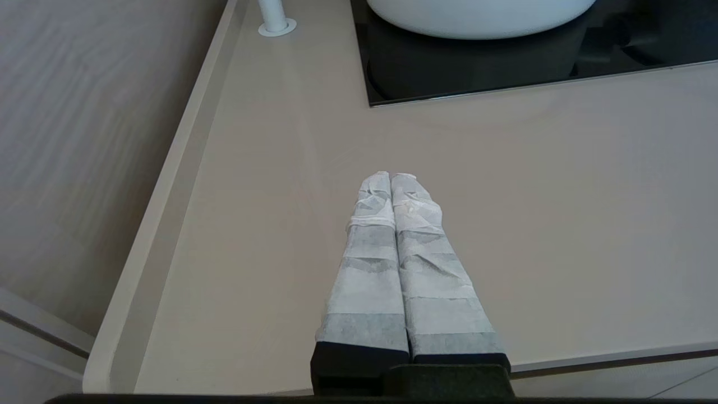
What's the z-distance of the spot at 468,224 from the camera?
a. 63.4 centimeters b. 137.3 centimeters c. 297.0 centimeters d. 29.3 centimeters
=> d
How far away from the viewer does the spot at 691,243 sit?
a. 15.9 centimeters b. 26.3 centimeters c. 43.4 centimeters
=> b
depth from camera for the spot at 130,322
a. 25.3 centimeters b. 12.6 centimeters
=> a
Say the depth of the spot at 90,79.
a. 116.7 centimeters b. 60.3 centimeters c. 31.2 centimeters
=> c
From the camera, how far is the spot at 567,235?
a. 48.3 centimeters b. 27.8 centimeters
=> b
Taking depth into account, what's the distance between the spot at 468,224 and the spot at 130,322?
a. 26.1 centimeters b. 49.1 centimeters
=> a
